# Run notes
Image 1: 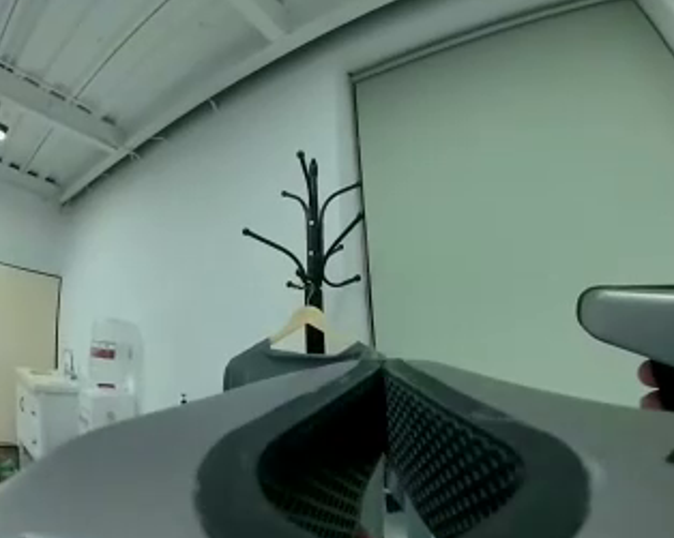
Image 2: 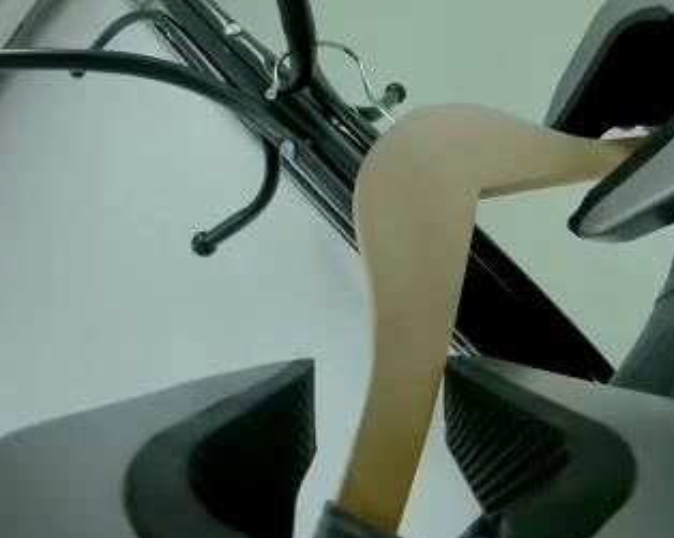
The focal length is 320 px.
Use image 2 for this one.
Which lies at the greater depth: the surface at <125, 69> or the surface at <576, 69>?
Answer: The surface at <125, 69> is the farther one.
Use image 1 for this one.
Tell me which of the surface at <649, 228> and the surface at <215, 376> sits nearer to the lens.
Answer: The surface at <649, 228> is in front.
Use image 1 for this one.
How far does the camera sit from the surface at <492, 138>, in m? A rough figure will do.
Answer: Depth: 1.2 meters.
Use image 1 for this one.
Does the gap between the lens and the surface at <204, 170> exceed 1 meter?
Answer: yes
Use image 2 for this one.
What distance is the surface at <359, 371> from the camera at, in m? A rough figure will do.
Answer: Somewhere near 0.5 meters.
